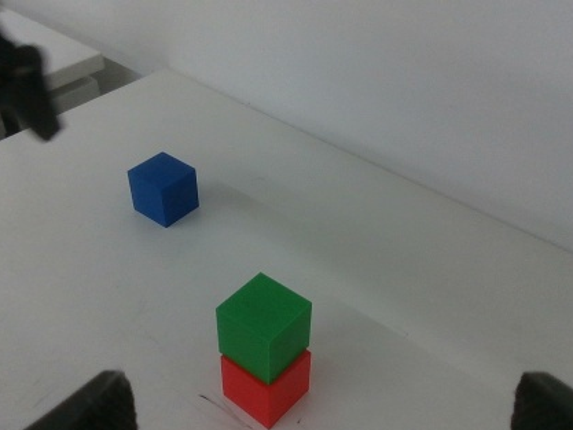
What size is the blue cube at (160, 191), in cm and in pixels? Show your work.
Real span ≈ 7.6 cm
Opposite edges: (134, 206), (194, 173)
Span in the image = √((194 − 134)² + (206 − 173)²) = 68 px
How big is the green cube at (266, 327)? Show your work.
Real span ≈ 6.9 cm
Opposite edges: (232, 293), (296, 358)
Span in the image = √((296 − 232)² + (358 − 293)²) = 91 px
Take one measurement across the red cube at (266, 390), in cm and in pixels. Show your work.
Real span ≈ 6.9 cm
Opposite edges: (224, 393), (308, 388)
Span in the image = √((308 − 224)² + (393 − 388)²) = 84 px
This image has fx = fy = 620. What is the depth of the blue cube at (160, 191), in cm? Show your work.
Depth = focal length × real span ÷ span in the image = 620 × 7.6 ÷ 68 = 69.3 cm
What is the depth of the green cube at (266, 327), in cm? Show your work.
Depth = focal length × real span ÷ span in the image = 620 × 6.9 ÷ 91 = 47.0 cm
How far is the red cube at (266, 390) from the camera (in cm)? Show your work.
Depth = focal length × real span ÷ span in the image = 620 × 6.9 ÷ 84 = 50.9 cm
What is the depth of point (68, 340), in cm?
55.7
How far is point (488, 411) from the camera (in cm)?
51.8
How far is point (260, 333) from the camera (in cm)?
43.1
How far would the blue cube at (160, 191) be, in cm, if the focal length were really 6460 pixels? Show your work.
Depth = focal length × real span ÷ span in the image = 6460 × 7.6 ÷ 68 = 722.0 cm
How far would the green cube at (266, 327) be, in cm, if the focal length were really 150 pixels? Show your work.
Depth = focal length × real span ÷ span in the image = 150 × 6.9 ÷ 91 = 11.4 cm
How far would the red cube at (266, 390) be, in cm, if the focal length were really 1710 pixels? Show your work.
Depth = focal length × real span ÷ span in the image = 1710 × 6.9 ÷ 84 = 140.5 cm
